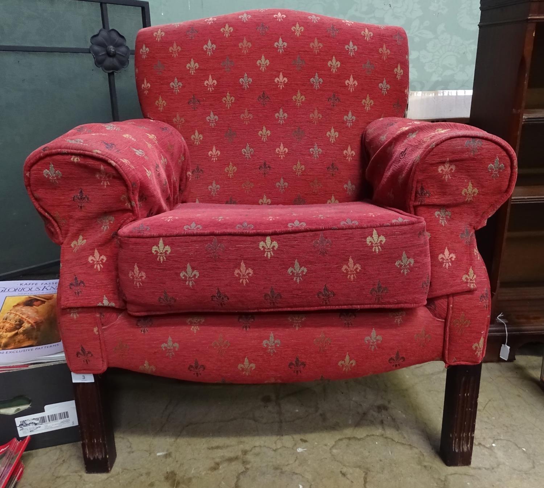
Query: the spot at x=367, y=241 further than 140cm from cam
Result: Nope
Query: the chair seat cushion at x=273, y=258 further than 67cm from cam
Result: Yep
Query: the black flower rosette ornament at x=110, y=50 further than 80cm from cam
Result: Yep
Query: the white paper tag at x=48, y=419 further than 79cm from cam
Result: Yep
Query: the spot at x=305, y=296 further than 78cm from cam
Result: Yep
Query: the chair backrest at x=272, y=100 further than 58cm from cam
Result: Yep
